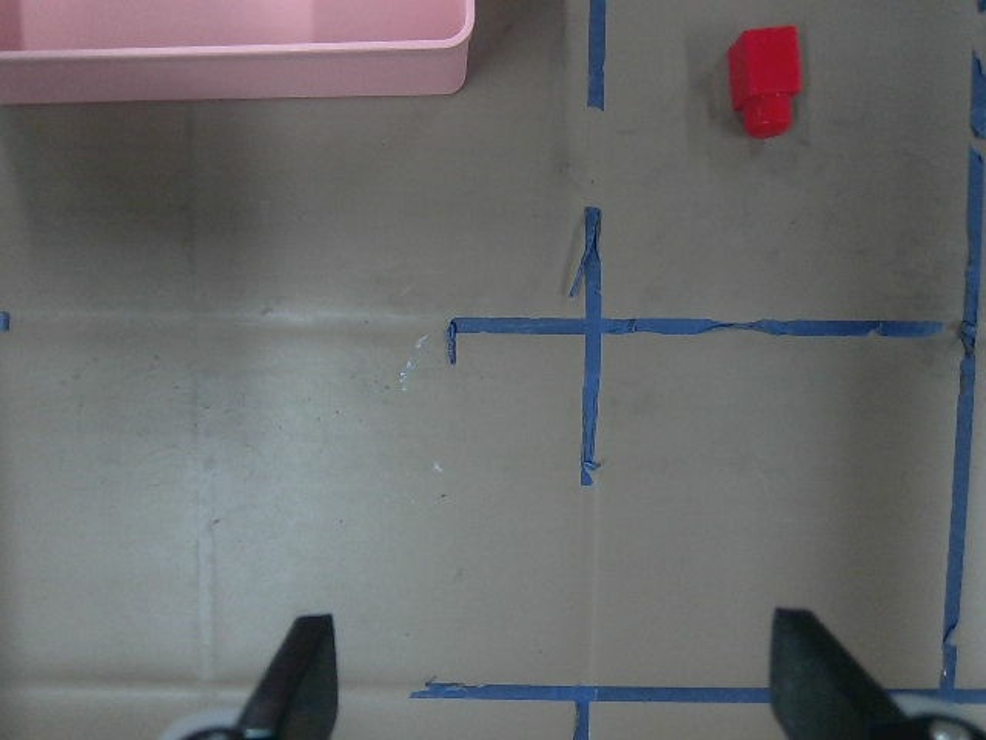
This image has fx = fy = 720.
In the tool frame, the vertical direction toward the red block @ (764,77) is up.
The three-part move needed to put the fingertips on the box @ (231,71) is 15.2 centimeters to the left, 19.2 centimeters up and 23.2 centimeters forward.
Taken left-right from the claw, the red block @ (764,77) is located 13.8 centimeters to the right.
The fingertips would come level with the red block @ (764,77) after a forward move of 26.9 centimeters.
